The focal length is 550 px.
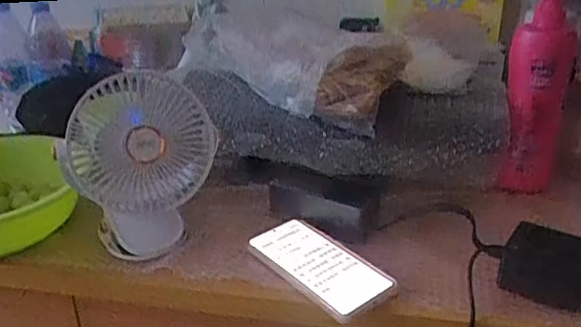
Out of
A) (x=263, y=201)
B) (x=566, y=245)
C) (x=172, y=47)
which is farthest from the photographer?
(x=172, y=47)

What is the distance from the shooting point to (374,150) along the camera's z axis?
27.03 inches

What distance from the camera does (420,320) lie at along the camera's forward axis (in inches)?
21.41

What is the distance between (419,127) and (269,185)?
0.20 meters

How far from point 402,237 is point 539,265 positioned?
0.461 ft

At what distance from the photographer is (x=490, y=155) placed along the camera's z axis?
68.1 cm

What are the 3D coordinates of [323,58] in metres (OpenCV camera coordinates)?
(0.039, -0.125, 0.660)

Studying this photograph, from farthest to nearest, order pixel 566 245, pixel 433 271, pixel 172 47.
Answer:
pixel 172 47 > pixel 433 271 > pixel 566 245

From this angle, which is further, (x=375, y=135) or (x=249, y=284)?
(x=375, y=135)

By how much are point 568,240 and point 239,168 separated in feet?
1.26

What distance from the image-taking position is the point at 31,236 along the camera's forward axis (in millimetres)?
577

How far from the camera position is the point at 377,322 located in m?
0.56

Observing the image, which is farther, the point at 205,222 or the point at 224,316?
the point at 205,222

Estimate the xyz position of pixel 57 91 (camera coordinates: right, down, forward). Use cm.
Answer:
(-38.8, -12.0, 92.6)

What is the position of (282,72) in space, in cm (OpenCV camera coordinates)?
(-1.0, -11.5, 70.1)

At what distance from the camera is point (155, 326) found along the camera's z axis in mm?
650

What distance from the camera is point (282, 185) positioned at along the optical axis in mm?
682

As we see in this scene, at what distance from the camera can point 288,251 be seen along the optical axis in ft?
2.00

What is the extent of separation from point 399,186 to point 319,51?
20.1 cm

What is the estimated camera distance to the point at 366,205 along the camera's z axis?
0.74 metres

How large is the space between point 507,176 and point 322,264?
29.1 cm

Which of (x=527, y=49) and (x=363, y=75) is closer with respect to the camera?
(x=527, y=49)

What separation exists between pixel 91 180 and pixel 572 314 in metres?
0.50
